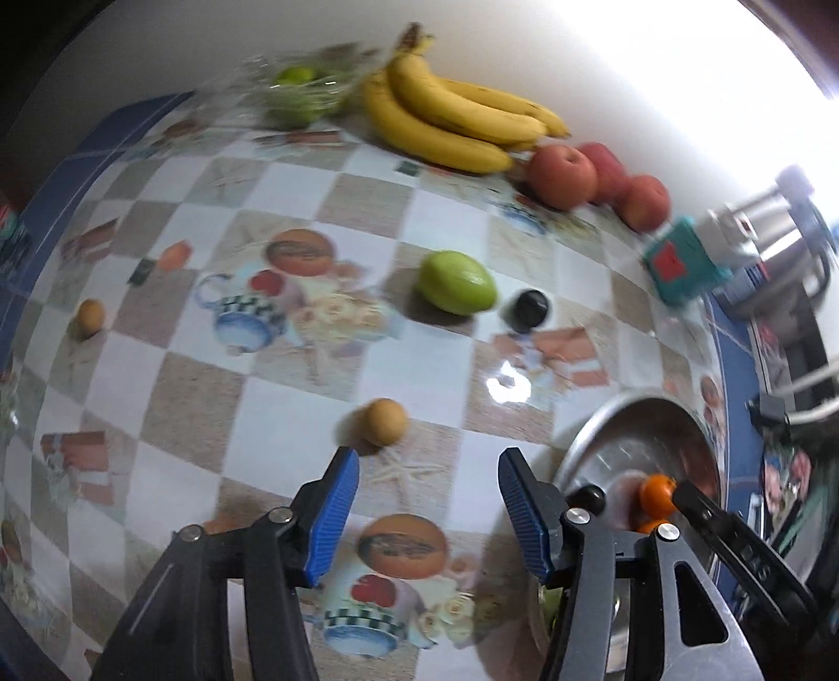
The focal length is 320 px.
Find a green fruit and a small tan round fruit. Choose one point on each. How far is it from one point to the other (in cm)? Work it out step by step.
Green fruit: at (455, 282), depth ≈ 18.9 cm
Small tan round fruit: at (386, 419), depth ≈ 16.4 cm
Offset across the image ≈ 8.7 cm
Depth offset = 18.9 - 16.4 = 2.5 cm
Total distance = √(offset across the image² + depth offset²) = √(8.7² + 2.5²) = 9.1 cm
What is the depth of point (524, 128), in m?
0.234
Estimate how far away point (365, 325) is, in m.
0.201
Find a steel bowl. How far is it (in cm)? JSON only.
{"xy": [642, 434], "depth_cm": 22.4}
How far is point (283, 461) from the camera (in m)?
0.165
